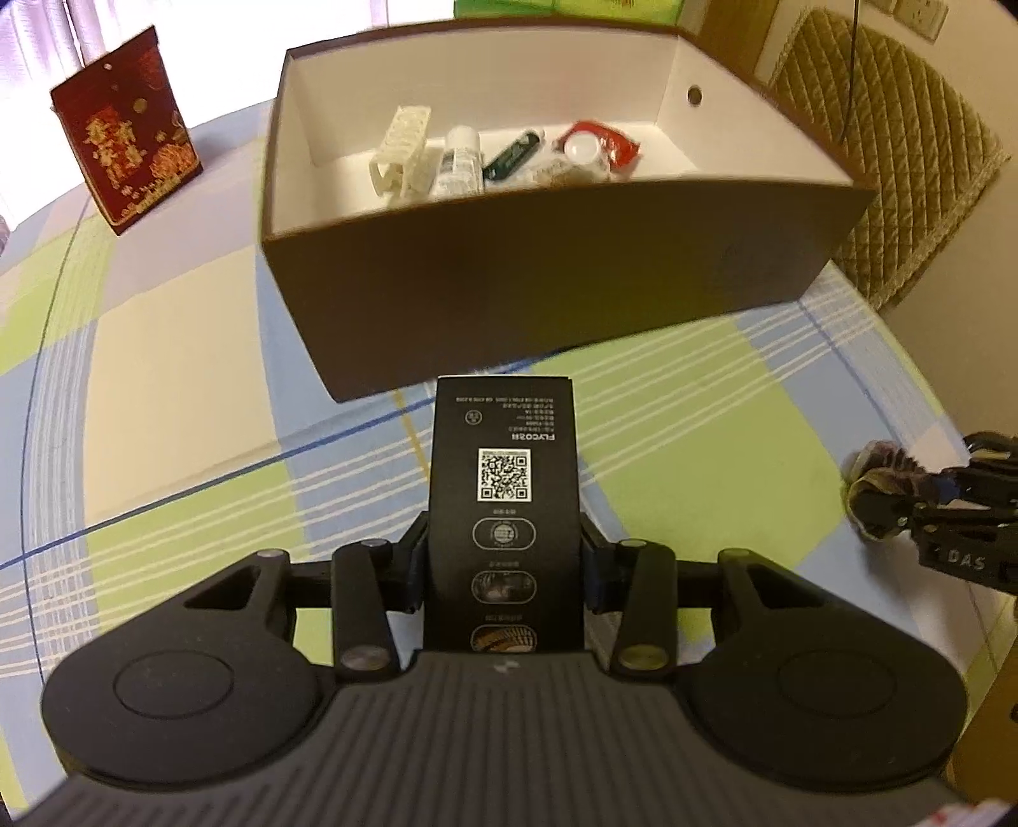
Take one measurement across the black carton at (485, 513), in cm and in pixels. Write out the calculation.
Physical size: about 3.8 cm
Endpoints: (429, 513), (579, 513)
Size in pixels = 579 - 429 = 150 px
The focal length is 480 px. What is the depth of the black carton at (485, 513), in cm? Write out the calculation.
Distance from the camera = focal length * physical size / size in pixels = 480 * 3.8 / 150 = 12.2 cm
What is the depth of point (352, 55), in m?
0.27
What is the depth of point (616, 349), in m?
0.28
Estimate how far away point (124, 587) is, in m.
0.18
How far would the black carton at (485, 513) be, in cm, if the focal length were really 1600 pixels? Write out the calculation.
Distance from the camera = focal length * physical size / size in pixels = 1600 * 3.8 / 150 = 40.5 cm
